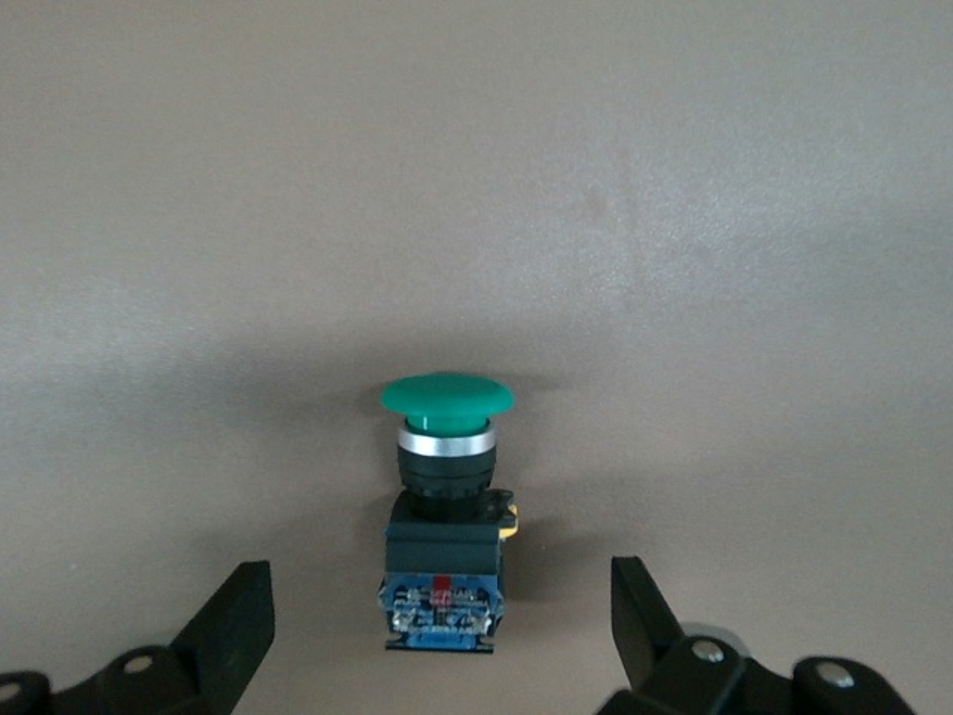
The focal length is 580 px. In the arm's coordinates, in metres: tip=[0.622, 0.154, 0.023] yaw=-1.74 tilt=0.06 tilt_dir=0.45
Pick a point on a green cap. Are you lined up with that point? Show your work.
Green cap: pixel (441, 402)
Spot straight below the gripper: (441, 569)
Error right in the image ≈ 0.000 m
Error up in the image ≈ 0.048 m
Image right, in the arm's axes = (cos(yaw), sin(yaw)) = (cos(-1.74), sin(-1.74)) = (-0.168, -0.986)
Image up, in the arm's axes = (-sin(yaw), cos(yaw)) = (0.986, -0.168)
Move = error right · image right + error up · image up = 0.000 · (-0.168, -0.986) + 0.048 · (0.986, -0.168) = (0.047, -0.008) m
New position = tip + move = (0.622, 0.154) + (0.047, -0.008) = (0.669, 0.146) m
Length of the move = √(0.047² + (-0.008)²) = 0.048 m
Lined up (within 0.02 m)? 0.048 ≥ 0.02, so no
